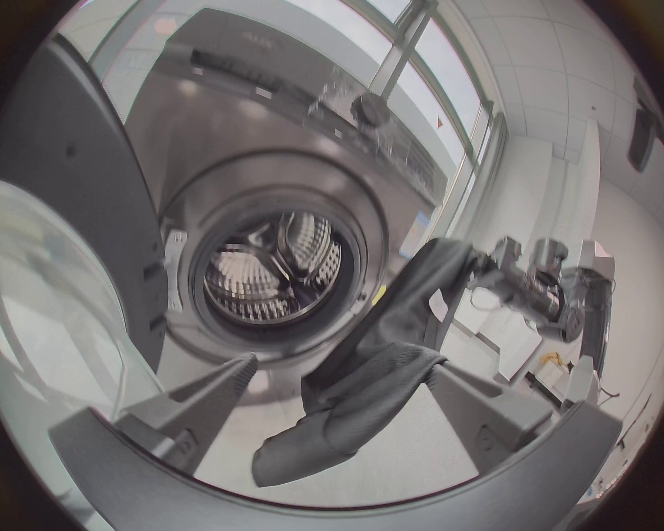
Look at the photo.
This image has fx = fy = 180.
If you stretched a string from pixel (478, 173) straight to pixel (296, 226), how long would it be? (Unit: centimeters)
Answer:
About 243.9 cm.
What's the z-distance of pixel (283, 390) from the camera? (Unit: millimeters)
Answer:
About 474 mm.
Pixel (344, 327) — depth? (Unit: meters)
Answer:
About 0.459 m.
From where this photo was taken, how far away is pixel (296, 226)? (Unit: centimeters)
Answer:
About 57.5 cm.
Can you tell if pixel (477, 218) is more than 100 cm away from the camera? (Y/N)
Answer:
Y.
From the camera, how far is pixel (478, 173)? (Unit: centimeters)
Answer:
About 167.2 cm.
